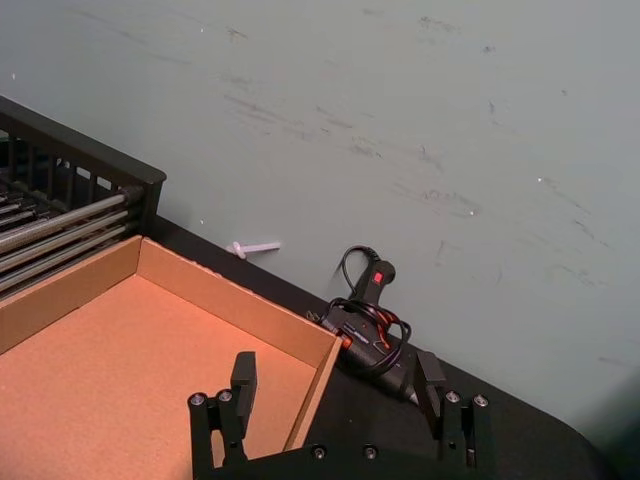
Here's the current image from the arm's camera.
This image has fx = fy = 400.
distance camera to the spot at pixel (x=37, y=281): 26.8 cm
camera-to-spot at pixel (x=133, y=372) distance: 27.5 cm
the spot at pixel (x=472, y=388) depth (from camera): 40.1 cm
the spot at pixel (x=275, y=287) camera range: 43.1 cm
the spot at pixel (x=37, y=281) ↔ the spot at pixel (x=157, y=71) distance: 25.9 cm
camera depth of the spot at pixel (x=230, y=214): 45.0 cm
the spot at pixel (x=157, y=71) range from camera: 41.8 cm
